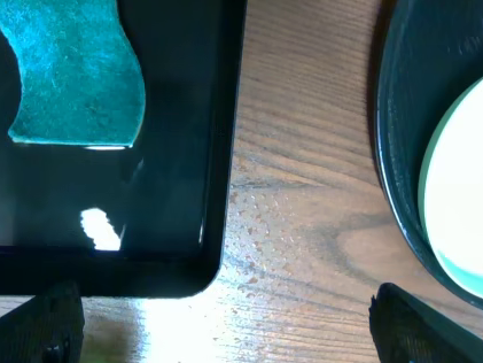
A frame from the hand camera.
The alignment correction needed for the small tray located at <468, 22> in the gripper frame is 16.5 cm to the right and 5.2 cm up.
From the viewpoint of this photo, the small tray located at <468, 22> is 25.2 cm away.
